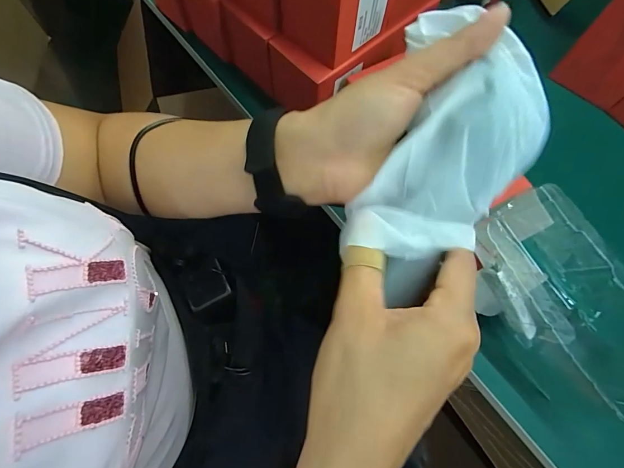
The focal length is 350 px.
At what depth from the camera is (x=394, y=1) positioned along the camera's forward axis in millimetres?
329

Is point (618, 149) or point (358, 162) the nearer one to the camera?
point (358, 162)

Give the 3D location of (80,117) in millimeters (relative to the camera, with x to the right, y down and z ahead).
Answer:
(-193, -97, 294)

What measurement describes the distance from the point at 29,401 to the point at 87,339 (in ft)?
0.121

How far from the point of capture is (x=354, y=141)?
19.1cm

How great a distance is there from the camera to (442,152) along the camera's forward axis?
181mm

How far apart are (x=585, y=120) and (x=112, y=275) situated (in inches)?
20.82

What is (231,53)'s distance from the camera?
0.419 meters

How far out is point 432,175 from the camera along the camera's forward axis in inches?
7.39

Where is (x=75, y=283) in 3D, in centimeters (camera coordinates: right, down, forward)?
(-12.9, 2.7, 19.7)

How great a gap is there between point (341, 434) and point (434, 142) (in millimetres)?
144

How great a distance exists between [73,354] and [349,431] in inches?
5.94

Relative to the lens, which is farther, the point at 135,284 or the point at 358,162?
the point at 135,284

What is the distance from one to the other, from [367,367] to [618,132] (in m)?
0.457

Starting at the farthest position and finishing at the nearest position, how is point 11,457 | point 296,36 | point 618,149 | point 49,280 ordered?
point 618,149 > point 296,36 > point 49,280 > point 11,457

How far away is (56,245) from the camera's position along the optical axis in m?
0.194

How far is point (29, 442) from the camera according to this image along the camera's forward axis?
0.548 feet

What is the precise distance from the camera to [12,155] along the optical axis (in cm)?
21.5

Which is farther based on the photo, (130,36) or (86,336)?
(130,36)

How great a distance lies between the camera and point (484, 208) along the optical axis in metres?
0.206

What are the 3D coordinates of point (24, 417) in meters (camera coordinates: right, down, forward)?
(-0.132, 0.084, 0.168)

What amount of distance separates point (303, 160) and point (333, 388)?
0.121 m

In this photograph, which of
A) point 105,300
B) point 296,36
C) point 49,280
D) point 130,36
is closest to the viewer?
point 49,280
